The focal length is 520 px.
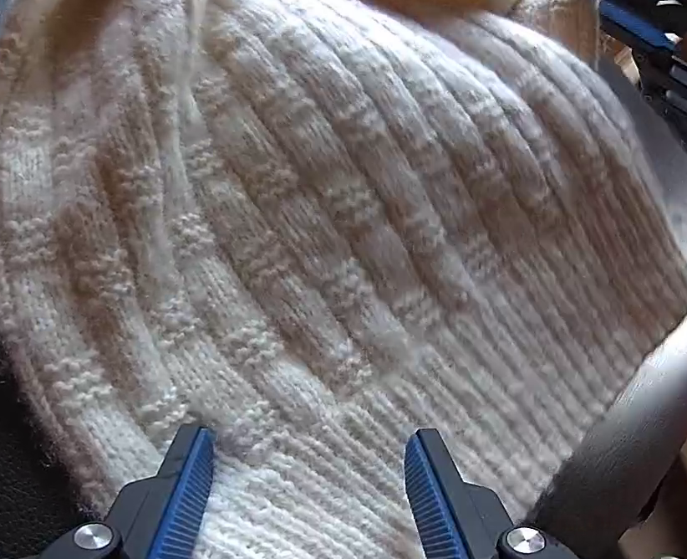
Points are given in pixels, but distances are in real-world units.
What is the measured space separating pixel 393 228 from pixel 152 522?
98mm

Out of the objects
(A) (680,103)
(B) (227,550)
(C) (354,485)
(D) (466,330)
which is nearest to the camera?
(B) (227,550)

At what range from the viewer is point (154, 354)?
117mm

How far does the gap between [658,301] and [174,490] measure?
0.18 meters

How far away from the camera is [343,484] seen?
0.401ft

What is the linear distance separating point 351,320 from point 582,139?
10.5 cm

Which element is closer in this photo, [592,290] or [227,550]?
[227,550]

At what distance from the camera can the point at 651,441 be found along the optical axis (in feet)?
0.75

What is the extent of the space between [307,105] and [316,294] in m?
0.05

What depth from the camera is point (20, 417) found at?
0.11 m

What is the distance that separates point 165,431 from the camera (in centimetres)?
11.3

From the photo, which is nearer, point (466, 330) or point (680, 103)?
point (466, 330)

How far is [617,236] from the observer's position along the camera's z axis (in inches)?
6.69

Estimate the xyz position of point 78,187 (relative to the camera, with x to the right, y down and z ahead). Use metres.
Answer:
(-0.065, -0.024, 0.114)

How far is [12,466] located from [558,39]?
0.788 feet

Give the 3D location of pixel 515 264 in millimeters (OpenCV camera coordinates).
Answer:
(55, -5, 157)

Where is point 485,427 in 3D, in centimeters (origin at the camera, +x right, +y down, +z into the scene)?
(4.3, 4.3, 14.3)

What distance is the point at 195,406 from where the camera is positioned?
0.12 metres

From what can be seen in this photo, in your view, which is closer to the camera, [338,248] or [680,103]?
[338,248]

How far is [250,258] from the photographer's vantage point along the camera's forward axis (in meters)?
0.13

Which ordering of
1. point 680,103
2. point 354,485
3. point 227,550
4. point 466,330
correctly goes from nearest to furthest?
1. point 227,550
2. point 354,485
3. point 466,330
4. point 680,103

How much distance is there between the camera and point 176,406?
11.6cm

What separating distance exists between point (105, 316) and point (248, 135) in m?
0.06
